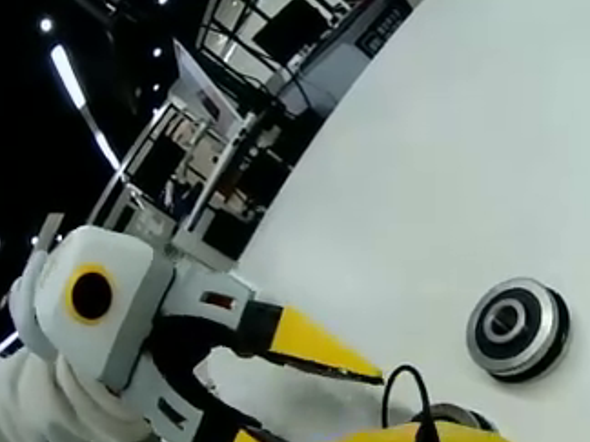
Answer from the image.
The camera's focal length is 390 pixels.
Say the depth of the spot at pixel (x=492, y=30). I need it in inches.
14.2
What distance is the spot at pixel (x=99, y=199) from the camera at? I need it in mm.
5386
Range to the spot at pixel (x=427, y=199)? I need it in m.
0.269
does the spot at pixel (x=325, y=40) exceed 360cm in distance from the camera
nope
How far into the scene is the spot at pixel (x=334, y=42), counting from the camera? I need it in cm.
201.7
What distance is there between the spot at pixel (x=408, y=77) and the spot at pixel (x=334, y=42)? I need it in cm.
173.0
